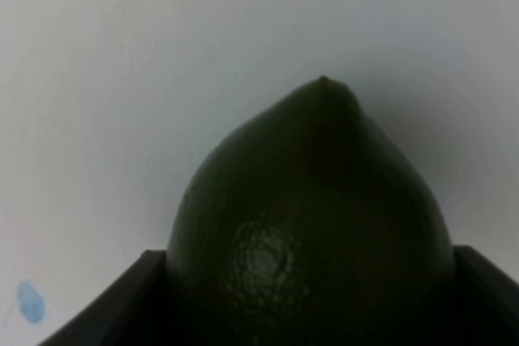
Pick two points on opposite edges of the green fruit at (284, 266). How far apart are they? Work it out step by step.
Physical span ≈ 4.6 cm
Edges: (197, 327), (416, 175)
Span in the image = √((416 − 197)² + (327 − 175)²) = 267 px
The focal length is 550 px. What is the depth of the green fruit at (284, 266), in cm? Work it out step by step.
Distance from the camera = focal length × physical span ÷ span in the image = 550 × 4.6 ÷ 267 = 9.5 cm
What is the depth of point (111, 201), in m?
0.16
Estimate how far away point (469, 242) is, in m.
0.16
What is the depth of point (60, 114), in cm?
15.1
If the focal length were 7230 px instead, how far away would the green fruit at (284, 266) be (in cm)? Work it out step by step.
Distance from the camera = focal length × physical span ÷ span in the image = 7230 × 4.6 ÷ 267 = 124.6 cm
